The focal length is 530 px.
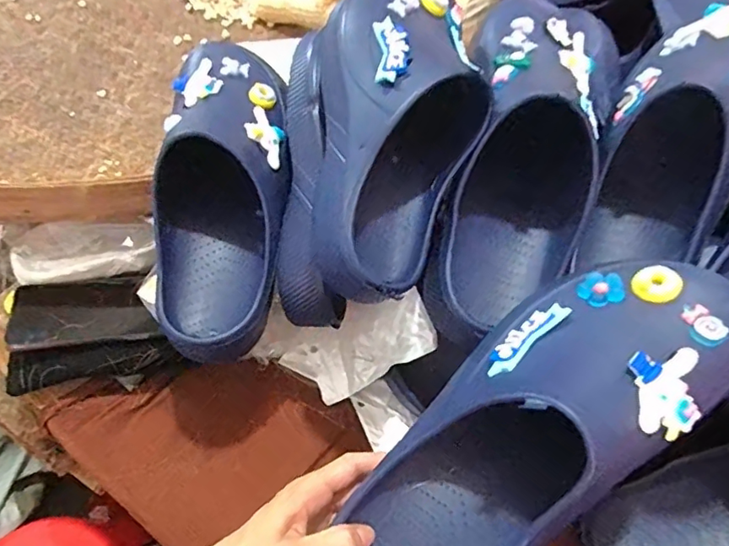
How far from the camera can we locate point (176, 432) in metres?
0.49

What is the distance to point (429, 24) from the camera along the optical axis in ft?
1.42

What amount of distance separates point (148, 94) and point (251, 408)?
0.45 metres

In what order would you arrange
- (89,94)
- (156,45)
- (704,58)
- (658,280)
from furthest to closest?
(156,45), (89,94), (704,58), (658,280)

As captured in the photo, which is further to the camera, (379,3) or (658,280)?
(379,3)

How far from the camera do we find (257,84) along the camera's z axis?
0.47 metres

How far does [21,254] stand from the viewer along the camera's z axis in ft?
1.71

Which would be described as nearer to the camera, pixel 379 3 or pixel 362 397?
pixel 379 3

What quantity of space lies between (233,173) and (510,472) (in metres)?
0.30

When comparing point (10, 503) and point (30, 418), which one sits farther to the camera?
point (10, 503)

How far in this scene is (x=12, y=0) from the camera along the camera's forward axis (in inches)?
29.98

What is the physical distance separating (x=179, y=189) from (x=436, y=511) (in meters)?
0.30

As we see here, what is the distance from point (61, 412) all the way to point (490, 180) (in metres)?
0.48

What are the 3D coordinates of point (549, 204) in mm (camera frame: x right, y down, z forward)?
(180, -65, 559)

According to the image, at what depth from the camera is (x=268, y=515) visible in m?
0.31

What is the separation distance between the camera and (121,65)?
713mm

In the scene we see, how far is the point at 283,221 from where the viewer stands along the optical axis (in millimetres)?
428

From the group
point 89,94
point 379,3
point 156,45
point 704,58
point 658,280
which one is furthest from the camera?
point 156,45

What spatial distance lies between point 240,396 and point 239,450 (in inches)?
2.11

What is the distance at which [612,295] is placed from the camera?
0.34 metres

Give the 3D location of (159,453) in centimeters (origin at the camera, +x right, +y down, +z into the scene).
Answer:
(-20.1, 17.7, 48.2)

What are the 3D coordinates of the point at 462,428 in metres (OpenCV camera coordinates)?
(0.062, 0.102, 0.344)

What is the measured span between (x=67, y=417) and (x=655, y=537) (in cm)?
54.3
